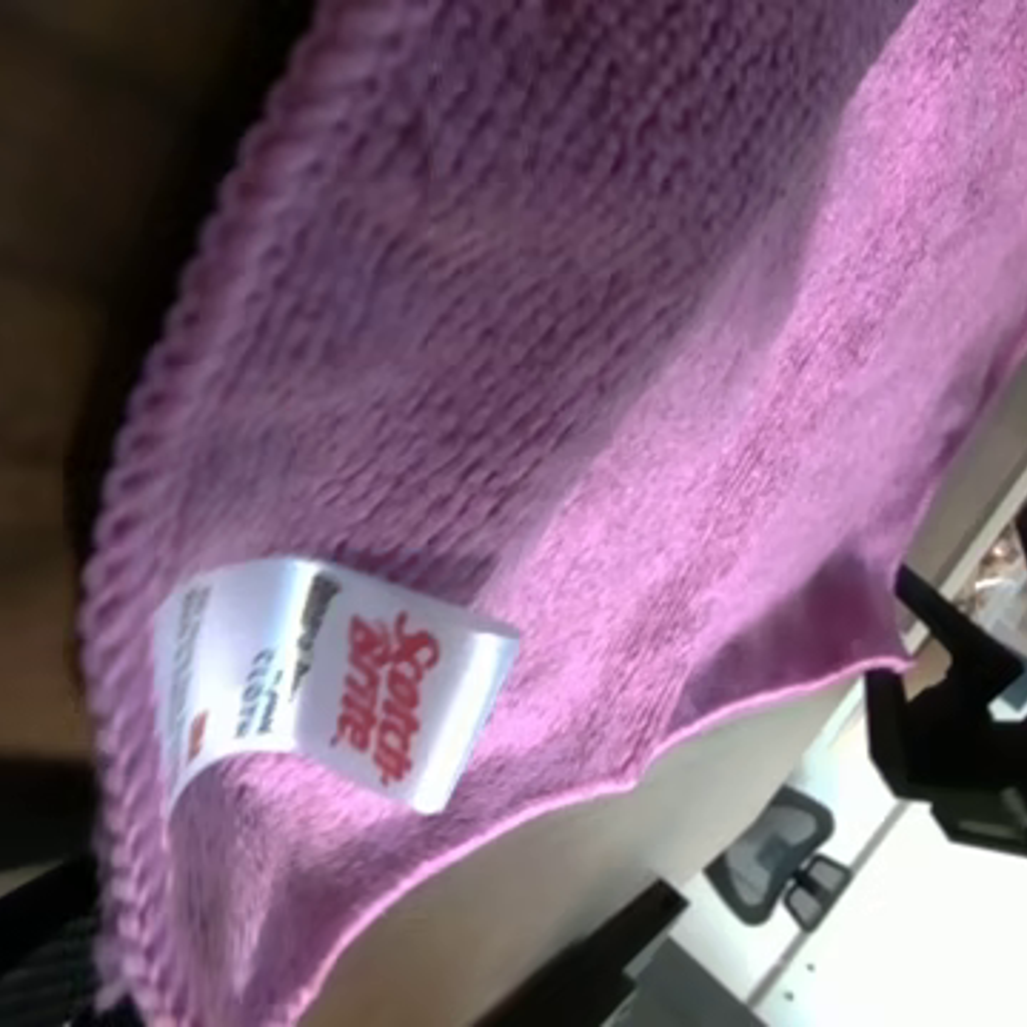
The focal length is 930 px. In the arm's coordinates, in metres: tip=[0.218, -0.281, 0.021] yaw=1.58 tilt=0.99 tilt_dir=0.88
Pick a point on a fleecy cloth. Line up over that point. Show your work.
Fleecy cloth: at (646, 252)
Going straight down, the gripper lands at: (384, 639)
Gap right in the image ≈ 0.033 m
Gap up in the image ≈ 0.041 m
Image right, in the arm's axes = (cos(yaw), sin(yaw)) = (cos(1.58), sin(1.58)) = (-0.009, 1.000)
Image up, in the arm's axes = (-sin(yaw), cos(yaw)) = (-1.000, -0.009)
Move = gap right × image right + gap up × image up = 0.033 × (-0.009, 1.000) + 0.041 × (-1.000, -0.009) = (-0.041, 0.033) m
Target = tip + move = (0.218, -0.281) + (-0.041, 0.033) = (0.177, -0.248) m
Length of the move = √((-0.041)² + 0.033²) = 0.053 m
Lined up before moving (within 0.02 m)? 0.053 ≥ 0.02, so no
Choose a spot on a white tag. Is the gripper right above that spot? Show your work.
White tag: at (320, 666)
Going straight down, the gripper lands at: (384, 639)
Gap right in the image ≈ -0.009 m
Gap up in the image ≈ 0.021 m, after correcting for the viewing angle (in raw pixels, the point is below the landing spot)
Image right, in the arm's axes = (cos(yaw), sin(yaw)) = (cos(1.58), sin(1.58)) = (-0.009, 1.000)
Image up, in the arm's axes = (-sin(yaw), cos(yaw)) = (-1.000, -0.009)
Move = gap right × image right + gap up × image up = -0.009 × (-0.009, 1.000) + 0.021 × (-1.000, -0.009) = (-0.021, -0.009) m
Target = tip + move = (0.218, -0.281) + (-0.021, -0.009) = (0.197, -0.290) m
Length of the move = √((-0.021)² + (-0.009)²) = 0.023 m
Lined up (within 0.02 m)? 0.023 ≥ 0.02, so no
